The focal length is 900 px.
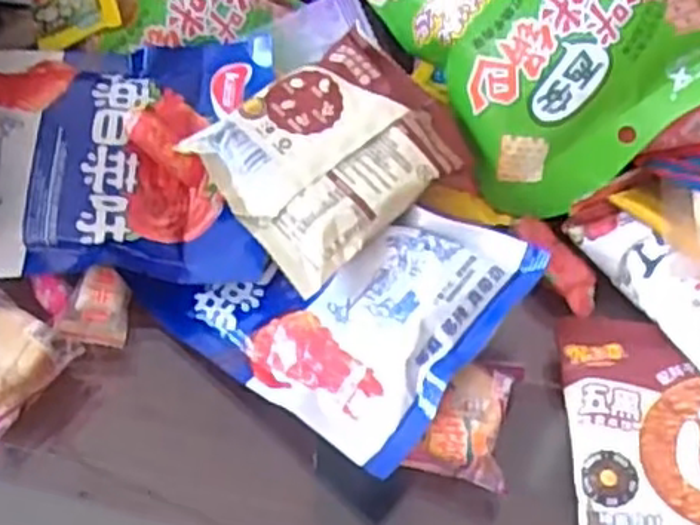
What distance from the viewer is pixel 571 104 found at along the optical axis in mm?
385

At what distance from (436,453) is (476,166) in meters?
0.140

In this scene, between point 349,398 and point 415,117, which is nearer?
point 349,398

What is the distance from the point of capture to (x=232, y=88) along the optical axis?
1.358ft

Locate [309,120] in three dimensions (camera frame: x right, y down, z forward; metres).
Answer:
(-0.017, -0.060, 0.382)

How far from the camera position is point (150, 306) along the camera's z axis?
0.388 meters

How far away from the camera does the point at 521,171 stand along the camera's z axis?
405 millimetres

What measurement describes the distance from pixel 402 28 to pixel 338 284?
0.419 ft

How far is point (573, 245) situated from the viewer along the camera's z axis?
0.402 meters

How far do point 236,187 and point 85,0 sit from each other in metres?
0.137

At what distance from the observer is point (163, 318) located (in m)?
0.386

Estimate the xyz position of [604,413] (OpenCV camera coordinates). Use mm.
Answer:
(100, 59, 354)

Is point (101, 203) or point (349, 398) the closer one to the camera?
point (349, 398)

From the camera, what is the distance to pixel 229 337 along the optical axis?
1.237 ft

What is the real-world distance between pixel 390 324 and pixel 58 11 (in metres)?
0.225

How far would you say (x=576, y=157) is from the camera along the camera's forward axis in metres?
0.397

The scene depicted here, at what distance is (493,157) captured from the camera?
15.96 inches

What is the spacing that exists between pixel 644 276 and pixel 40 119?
0.893 ft

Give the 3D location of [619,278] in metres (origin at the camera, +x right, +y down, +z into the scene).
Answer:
(0.117, 0.007, 0.392)

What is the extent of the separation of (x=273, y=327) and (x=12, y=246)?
11.8cm

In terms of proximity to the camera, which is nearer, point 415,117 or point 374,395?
point 374,395
